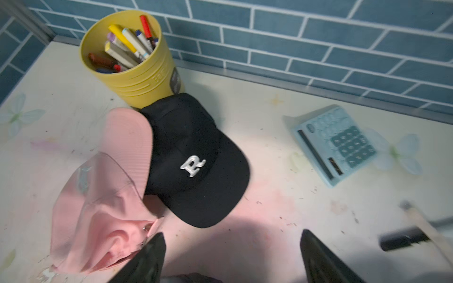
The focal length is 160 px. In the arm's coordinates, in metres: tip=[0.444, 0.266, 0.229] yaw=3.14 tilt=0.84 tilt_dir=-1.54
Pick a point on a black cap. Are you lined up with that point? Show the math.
Black cap: pixel (191, 157)
Spot straight below the gripper: (233, 221)
Gap right in the picture ≈ -0.064 m
Gap up in the picture ≈ 0.089 m
Picture right, in the arm's axes = (cos(yaw), sin(yaw)) = (cos(3.14), sin(3.14)) = (-1.000, 0.002)
Picture up, in the arm's axes = (-sin(yaw), cos(yaw)) = (-0.002, -1.000)
Move = gap right · picture right + gap up · picture up = -0.064 · (-1.000, 0.002) + 0.089 · (-0.002, -1.000) = (0.064, -0.089) m
Goal = tip + move = (0.444, 0.266) + (0.064, -0.089) = (0.508, 0.177) m
Length of the move = √(0.064² + (-0.089)²) = 0.110 m
Lined up (within 0.02 m)? 0.110 ≥ 0.02, so no
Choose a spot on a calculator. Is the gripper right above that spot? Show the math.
Calculator: pixel (335, 144)
Spot straight below the gripper: (233, 221)
Gap right in the picture ≈ 0.201 m
Gap up in the picture ≈ 0.132 m
Picture right, in the arm's axes = (cos(yaw), sin(yaw)) = (cos(3.14), sin(3.14)) = (-1.000, 0.002)
Picture up, in the arm's axes = (-sin(yaw), cos(yaw)) = (-0.002, -1.000)
Move = gap right · picture right + gap up · picture up = 0.201 · (-1.000, 0.002) + 0.132 · (-0.002, -1.000) = (-0.201, -0.132) m
Goal = tip + move = (0.444, 0.266) + (-0.201, -0.132) = (0.243, 0.134) m
Length of the move = √((-0.201)² + (-0.132)²) = 0.240 m
Lined up (within 0.02 m)? 0.240 ≥ 0.02, so no
